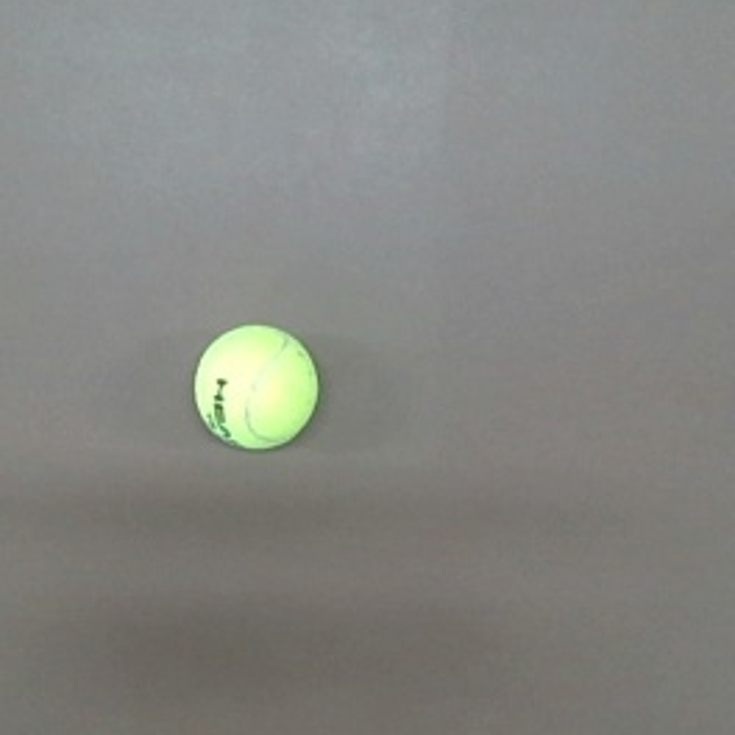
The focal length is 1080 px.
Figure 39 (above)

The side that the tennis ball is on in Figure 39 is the left.
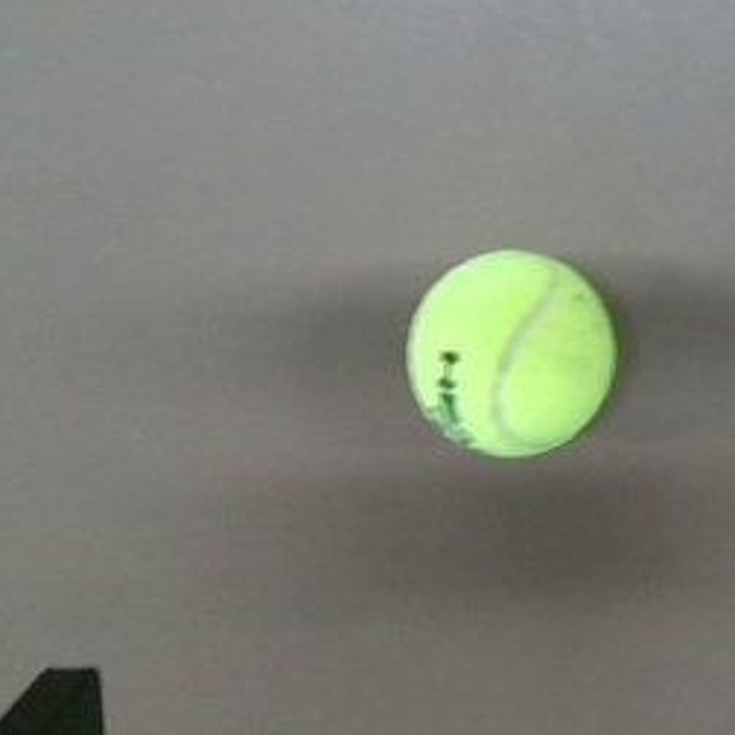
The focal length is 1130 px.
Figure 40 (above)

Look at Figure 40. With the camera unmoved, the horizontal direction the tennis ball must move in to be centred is left.
